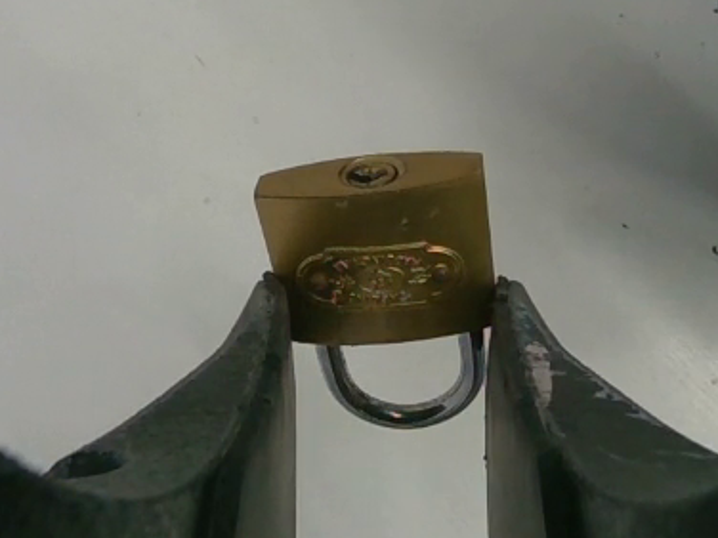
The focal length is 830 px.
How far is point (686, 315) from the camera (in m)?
0.34
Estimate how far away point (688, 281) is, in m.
0.34
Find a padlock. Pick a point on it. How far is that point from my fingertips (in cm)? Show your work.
Where the fingertips would meet: pixel (398, 299), depth ≈ 14.9 cm
Padlock: pixel (377, 235), depth ≈ 13.0 cm
Forward = object depth − fingertip depth = 13.0 − 14.9 = -1.9 cm
Right of the fingertips ≈ -0.3 cm
Down from the fingertips ≈ -1.2 cm
Straight-line distance = √(forward² + right² + down²) = √((-1.9)² + (-0.3)² + (-1.2)²) = 2.3 cm
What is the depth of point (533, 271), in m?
0.35
